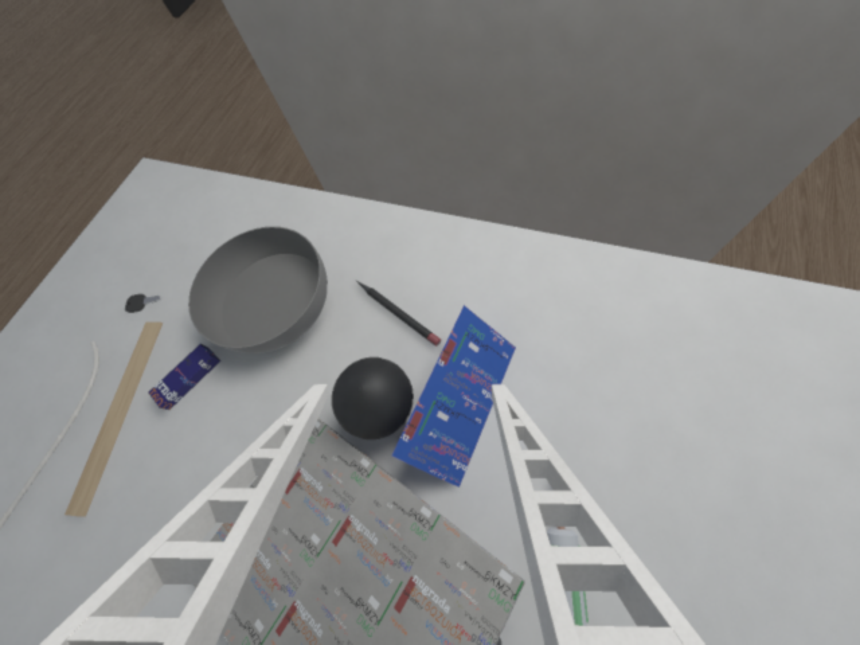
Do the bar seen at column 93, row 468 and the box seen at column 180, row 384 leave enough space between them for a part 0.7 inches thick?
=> Yes
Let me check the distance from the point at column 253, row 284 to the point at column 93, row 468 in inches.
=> 9.2
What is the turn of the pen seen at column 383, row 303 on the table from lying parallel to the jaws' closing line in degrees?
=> 40
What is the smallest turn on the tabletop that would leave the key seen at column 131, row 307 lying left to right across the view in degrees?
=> 9
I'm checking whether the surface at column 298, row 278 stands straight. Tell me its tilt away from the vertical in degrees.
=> 90
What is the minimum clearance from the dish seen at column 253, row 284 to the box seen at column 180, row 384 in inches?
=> 0.7
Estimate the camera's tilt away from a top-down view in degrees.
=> 25
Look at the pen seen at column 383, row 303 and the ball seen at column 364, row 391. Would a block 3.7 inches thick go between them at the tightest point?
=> No
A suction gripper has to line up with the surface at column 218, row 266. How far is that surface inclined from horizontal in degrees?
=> 82
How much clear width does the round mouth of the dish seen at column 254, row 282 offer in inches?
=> 5.4
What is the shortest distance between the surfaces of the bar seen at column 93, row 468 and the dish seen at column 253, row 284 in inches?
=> 2.8
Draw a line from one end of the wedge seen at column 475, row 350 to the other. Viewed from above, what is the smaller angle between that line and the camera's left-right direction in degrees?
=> 64
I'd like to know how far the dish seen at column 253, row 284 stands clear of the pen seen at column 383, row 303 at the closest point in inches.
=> 1.2
